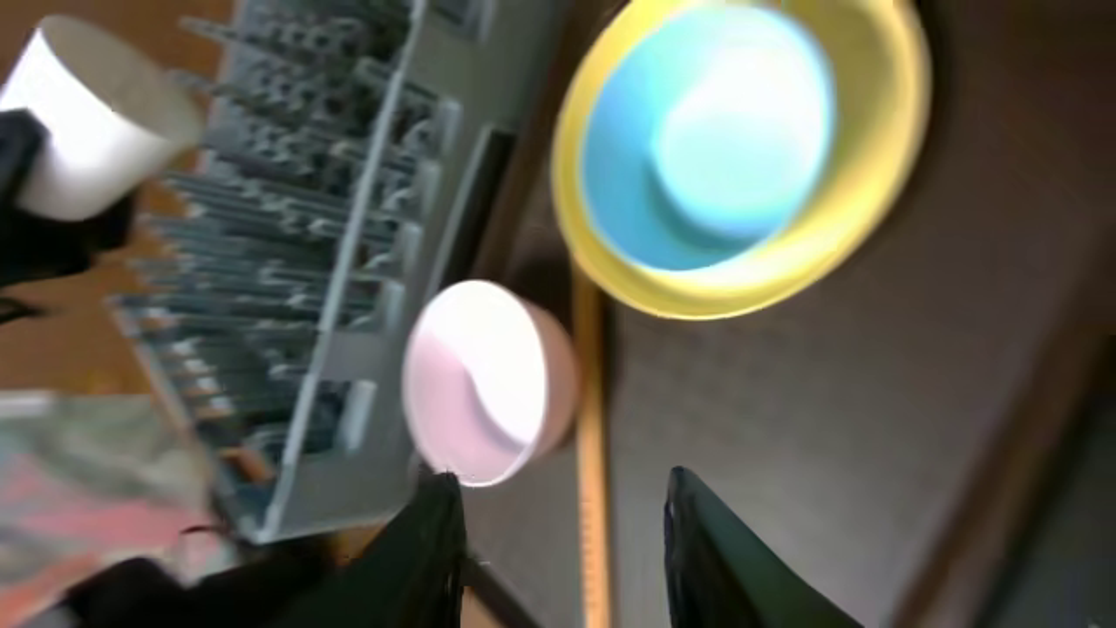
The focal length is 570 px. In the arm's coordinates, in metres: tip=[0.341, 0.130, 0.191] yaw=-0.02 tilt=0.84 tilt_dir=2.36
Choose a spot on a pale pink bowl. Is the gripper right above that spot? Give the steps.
Pale pink bowl: pixel (490, 367)
Going straight down, the gripper lands at: (839, 429)
Error right in the image ≈ -0.210 m
Error up in the image ≈ 0.028 m
Image right, in the arm's axes = (cos(yaw), sin(yaw)) = (cos(-0.02), sin(-0.02)) = (1.000, -0.020)
Image up, in the arm's axes = (-sin(yaw), cos(yaw)) = (0.020, 1.000)
Move = error right × image right + error up × image up = -0.210 × (1.000, -0.020) + 0.028 × (0.020, 1.000) = (-0.209, 0.032) m
New position = tip + move = (0.341, 0.130) + (-0.209, 0.032) = (0.132, 0.162) m
Distance to move = √((-0.209)² + 0.032²) = 0.211 m
Lined up (within 0.02 m)? 0.211 ≥ 0.02, so no
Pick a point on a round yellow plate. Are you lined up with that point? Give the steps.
Round yellow plate: pixel (865, 32)
Going straight down, the gripper lands at: (839, 429)
Error right in the image ≈ 0.022 m
Error up in the image ≈ 0.169 m
Image right, in the arm's axes = (cos(yaw), sin(yaw)) = (cos(-0.02), sin(-0.02)) = (1.000, -0.020)
Image up, in the arm's axes = (-sin(yaw), cos(yaw)) = (0.020, 1.000)
Move = error right × image right + error up × image up = 0.022 × (1.000, -0.020) + 0.169 × (0.020, 1.000) = (0.025, 0.169) m
New position = tip + move = (0.341, 0.130) + (0.025, 0.169) = (0.366, 0.299) m
Distance to move = √(0.025² + 0.169²) = 0.171 m
Lined up (within 0.02 m)? 0.171 ≥ 0.02, so no
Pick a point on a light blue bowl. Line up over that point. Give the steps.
Light blue bowl: pixel (715, 110)
Going straight down, the gripper lands at: (839, 429)
Error right in the image ≈ -0.048 m
Error up in the image ≈ 0.157 m
Image right, in the arm's axes = (cos(yaw), sin(yaw)) = (cos(-0.02), sin(-0.02)) = (1.000, -0.020)
Image up, in the arm's axes = (-sin(yaw), cos(yaw)) = (0.020, 1.000)
Move = error right × image right + error up × image up = -0.048 × (1.000, -0.020) + 0.157 × (0.020, 1.000) = (-0.045, 0.158) m
New position = tip + move = (0.341, 0.130) + (-0.045, 0.158) = (0.296, 0.288) m
Distance to move = √((-0.045)² + 0.158²) = 0.164 m
Already lined up (within 0.02 m)? 0.164 ≥ 0.02, so no
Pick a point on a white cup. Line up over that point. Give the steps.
White cup: pixel (122, 121)
Going straight down, the gripper lands at: (839, 429)
Error right in the image ≈ -0.251 m
Error up in the image ≈ 0.140 m
Image right, in the arm's axes = (cos(yaw), sin(yaw)) = (cos(-0.02), sin(-0.02)) = (1.000, -0.020)
Image up, in the arm's axes = (-sin(yaw), cos(yaw)) = (0.020, 1.000)
Move = error right × image right + error up × image up = -0.251 × (1.000, -0.020) + 0.140 × (0.020, 1.000) = (-0.248, 0.145) m
New position = tip + move = (0.341, 0.130) + (-0.248, 0.145) = (0.093, 0.275) m
Distance to move = √((-0.248)² + 0.145²) = 0.287 m
Already lined up (within 0.02 m)? 0.287 ≥ 0.02, so no
